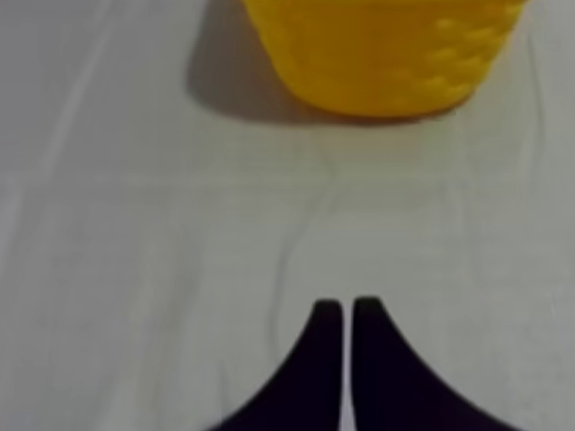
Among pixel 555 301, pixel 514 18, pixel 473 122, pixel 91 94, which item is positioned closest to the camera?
pixel 555 301

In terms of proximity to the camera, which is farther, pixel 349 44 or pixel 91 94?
pixel 91 94

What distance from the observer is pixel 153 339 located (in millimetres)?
293

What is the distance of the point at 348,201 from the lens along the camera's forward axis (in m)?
0.337

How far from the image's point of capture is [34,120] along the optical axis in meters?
0.410

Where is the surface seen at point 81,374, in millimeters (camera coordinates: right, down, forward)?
(-112, 85, 283)

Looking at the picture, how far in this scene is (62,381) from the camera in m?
0.280

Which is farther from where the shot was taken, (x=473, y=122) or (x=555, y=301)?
(x=473, y=122)

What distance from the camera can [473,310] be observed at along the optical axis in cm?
28.6

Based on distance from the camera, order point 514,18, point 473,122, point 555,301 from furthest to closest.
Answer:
point 473,122 → point 514,18 → point 555,301

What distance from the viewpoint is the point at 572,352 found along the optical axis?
0.856 feet

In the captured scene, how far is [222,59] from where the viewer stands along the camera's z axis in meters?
0.428

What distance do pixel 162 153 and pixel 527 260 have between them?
0.793ft

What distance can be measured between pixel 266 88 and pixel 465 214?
170 millimetres

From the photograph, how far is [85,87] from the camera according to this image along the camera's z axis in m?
0.426

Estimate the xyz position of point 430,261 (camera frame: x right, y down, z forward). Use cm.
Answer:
(7.9, 2.6, 30.7)

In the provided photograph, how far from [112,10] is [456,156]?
0.342 m

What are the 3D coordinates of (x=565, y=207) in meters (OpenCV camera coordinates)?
(0.170, -0.005, 0.320)

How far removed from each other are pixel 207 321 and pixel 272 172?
107mm

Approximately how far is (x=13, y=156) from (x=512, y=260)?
13.81 inches

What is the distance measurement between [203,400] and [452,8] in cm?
24.1

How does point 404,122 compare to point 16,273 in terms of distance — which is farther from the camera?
point 404,122

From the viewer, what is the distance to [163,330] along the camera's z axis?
0.295 metres
